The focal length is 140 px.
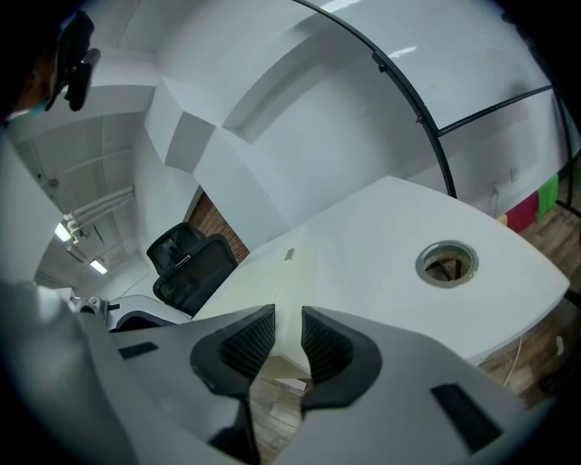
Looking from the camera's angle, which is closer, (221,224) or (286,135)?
(286,135)

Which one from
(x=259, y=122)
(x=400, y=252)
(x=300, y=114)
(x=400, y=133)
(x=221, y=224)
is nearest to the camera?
(x=400, y=252)

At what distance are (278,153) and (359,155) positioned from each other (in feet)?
1.48

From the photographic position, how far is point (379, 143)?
52.8 cm

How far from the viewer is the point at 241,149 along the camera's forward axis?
66.7 centimetres

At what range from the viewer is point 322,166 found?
0.69m

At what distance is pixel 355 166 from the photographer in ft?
2.06

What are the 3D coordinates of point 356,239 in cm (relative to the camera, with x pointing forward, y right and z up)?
(25.5, 13.0, -0.6)

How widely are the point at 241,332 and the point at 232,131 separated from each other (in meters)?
0.97

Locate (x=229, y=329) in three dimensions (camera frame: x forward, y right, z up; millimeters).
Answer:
(63, -33, -51)

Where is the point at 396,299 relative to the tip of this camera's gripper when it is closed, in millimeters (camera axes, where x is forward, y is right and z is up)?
(3, 113, -10)

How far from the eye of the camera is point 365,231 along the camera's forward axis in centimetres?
25.8

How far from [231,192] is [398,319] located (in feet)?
2.87

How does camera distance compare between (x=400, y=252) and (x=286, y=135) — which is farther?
(x=286, y=135)

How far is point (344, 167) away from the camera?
2.133 feet

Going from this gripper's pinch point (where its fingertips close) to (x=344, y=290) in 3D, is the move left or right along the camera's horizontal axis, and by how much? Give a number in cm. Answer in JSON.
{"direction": "right", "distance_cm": 7.7}

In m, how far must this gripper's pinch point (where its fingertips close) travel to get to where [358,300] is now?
0.09

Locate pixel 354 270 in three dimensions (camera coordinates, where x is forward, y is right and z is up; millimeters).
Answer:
(186, 94, -50)

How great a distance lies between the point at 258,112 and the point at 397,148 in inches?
30.96

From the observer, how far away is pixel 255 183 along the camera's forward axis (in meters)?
0.68

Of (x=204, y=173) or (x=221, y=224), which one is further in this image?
(x=221, y=224)

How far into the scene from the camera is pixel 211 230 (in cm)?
131.8

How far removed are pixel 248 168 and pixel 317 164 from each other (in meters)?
0.37

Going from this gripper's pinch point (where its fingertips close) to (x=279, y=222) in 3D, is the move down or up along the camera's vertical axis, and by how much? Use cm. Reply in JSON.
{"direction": "up", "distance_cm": 12.6}

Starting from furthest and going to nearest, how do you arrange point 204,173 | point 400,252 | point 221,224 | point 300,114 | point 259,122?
point 221,224 → point 204,173 → point 259,122 → point 300,114 → point 400,252

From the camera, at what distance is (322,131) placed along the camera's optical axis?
0.59 metres

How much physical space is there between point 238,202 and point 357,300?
80.0cm
